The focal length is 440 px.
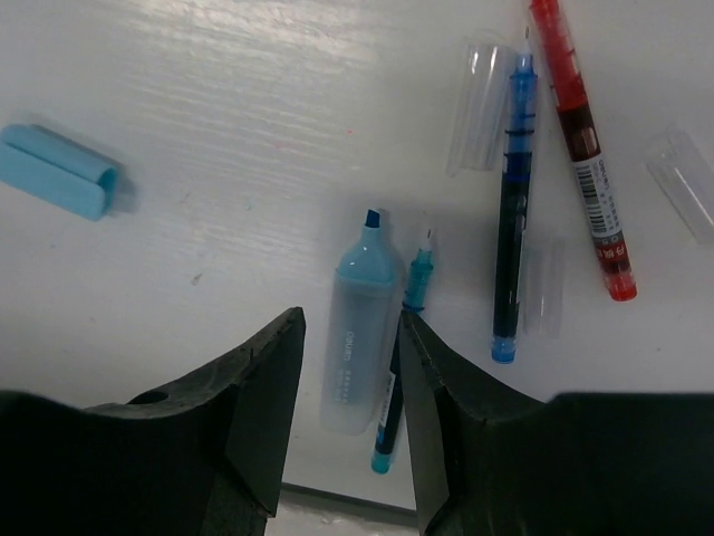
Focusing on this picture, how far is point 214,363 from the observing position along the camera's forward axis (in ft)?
0.32

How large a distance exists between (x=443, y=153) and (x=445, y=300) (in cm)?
5.9

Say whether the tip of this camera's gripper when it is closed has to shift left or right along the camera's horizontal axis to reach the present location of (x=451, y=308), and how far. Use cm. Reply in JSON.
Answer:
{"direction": "right", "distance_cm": 4.1}

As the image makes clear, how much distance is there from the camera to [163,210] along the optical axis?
175 millimetres

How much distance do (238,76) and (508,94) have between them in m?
0.09

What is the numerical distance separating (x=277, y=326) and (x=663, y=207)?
142mm

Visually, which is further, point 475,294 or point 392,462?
point 392,462

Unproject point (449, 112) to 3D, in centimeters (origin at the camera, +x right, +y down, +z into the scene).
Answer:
(2.8, -5.3, 15.1)

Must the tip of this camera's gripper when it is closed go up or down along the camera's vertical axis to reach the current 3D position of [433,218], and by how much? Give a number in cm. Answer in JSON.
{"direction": "up", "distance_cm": 3.7}

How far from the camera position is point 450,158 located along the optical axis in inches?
6.19

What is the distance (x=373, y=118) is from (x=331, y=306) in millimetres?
77

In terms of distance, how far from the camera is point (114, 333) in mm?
201

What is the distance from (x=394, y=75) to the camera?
149 millimetres

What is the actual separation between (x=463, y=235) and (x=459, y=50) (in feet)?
0.21

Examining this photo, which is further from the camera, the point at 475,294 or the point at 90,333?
the point at 90,333

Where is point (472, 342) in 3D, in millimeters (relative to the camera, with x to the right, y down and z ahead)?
(45, 33, 185)

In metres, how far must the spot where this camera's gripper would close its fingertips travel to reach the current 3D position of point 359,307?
0.03

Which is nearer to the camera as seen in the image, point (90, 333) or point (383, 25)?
point (383, 25)

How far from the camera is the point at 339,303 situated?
0.600ft

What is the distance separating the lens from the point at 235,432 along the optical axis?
0.08m

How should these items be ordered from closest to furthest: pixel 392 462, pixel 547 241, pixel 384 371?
pixel 547 241 < pixel 384 371 < pixel 392 462

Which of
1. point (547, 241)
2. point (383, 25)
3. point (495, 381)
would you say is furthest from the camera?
point (547, 241)

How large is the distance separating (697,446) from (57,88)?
205mm

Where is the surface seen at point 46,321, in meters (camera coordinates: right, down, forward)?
(-0.149, 0.026, 0.201)

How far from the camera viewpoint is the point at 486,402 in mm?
74

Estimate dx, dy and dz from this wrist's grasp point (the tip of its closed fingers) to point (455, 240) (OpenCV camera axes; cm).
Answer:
(4.0, -2.8, 2.0)

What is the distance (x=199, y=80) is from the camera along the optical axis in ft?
0.51
